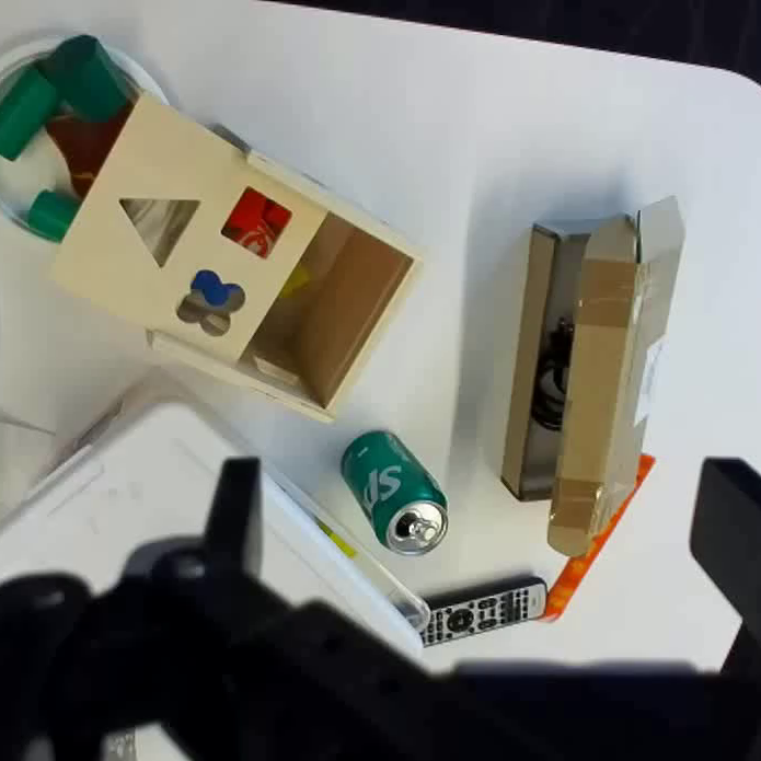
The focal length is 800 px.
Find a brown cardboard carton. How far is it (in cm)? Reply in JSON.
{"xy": [603, 264], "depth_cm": 62.0}
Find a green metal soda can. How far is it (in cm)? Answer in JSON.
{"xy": [399, 494], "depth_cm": 65.4}
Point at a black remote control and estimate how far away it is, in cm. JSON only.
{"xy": [491, 606], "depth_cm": 85.8}
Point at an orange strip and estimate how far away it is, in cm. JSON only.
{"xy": [560, 595], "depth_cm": 89.7}
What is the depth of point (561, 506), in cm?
71.2
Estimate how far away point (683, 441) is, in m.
0.856
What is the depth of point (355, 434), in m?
0.742
